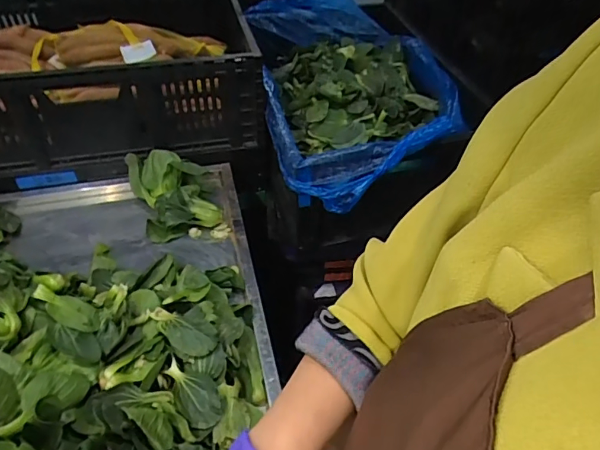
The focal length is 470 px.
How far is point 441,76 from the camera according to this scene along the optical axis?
966mm

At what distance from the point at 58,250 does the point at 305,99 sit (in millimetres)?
525

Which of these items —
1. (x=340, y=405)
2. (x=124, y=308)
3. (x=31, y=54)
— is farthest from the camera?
(x=31, y=54)

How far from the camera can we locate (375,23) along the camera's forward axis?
112.4 centimetres

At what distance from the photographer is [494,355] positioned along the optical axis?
206mm

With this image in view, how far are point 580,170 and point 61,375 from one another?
1.765 ft

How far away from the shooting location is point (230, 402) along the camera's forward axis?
58.3 centimetres

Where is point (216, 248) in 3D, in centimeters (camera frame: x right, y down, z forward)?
(-14.1, 3.9, 79.5)

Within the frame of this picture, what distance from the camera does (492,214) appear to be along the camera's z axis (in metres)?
0.232

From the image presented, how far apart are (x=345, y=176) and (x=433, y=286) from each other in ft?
1.636

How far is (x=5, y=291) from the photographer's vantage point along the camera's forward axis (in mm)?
564

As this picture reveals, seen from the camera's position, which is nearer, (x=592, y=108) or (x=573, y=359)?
(x=573, y=359)

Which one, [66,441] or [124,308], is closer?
[66,441]

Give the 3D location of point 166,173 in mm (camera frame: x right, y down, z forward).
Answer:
(-228, -89, 808)

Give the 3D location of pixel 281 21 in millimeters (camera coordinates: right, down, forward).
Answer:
(-43, -484, 1122)

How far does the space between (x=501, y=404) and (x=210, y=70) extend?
0.732m

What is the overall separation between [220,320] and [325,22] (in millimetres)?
865

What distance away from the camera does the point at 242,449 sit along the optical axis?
0.328 metres

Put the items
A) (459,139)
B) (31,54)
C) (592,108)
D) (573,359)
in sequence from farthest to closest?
(31,54), (459,139), (592,108), (573,359)

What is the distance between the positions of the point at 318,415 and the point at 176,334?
0.311 metres

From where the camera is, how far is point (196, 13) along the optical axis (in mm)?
1023

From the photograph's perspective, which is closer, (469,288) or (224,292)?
(469,288)

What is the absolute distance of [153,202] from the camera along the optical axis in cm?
82.1
